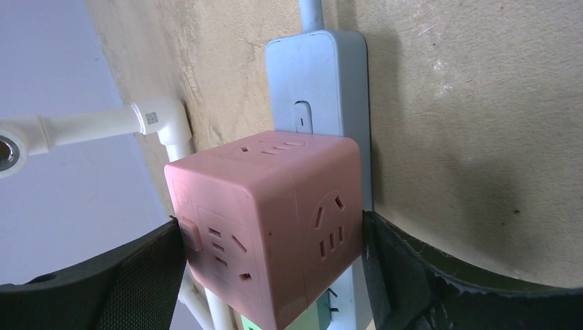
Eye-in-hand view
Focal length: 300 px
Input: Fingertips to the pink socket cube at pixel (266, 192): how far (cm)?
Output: Roughly 5.8 cm
